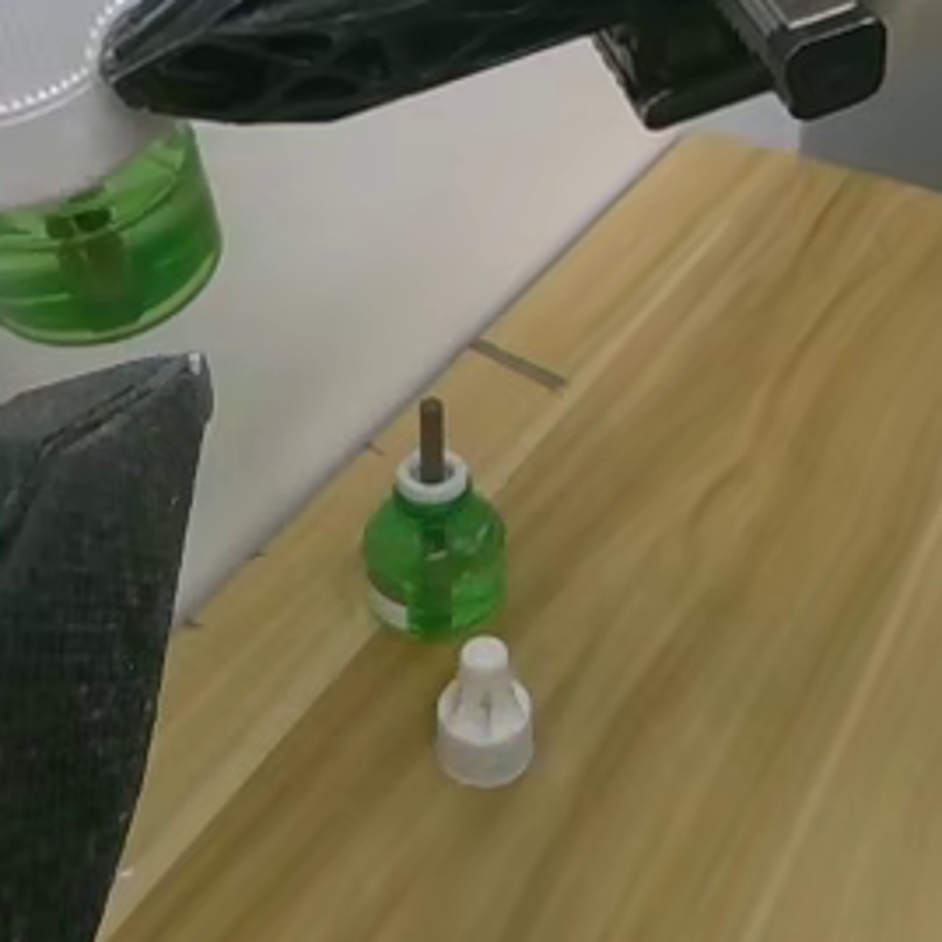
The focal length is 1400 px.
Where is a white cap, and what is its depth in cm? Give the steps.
Position in the image: (485, 716)
Endpoints: (435, 712), (534, 712)
Size in the image = 534 - 435 = 99 px
Actual size ≈ 2.7 cm
Distance from the camera = focal length × actual size / size in the image = 1400 × 2.7 / 99 = 38.2 cm
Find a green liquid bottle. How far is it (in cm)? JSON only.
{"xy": [82, 225], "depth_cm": 20.4}
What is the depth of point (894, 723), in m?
0.409
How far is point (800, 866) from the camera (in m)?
0.369
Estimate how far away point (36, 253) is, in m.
0.205
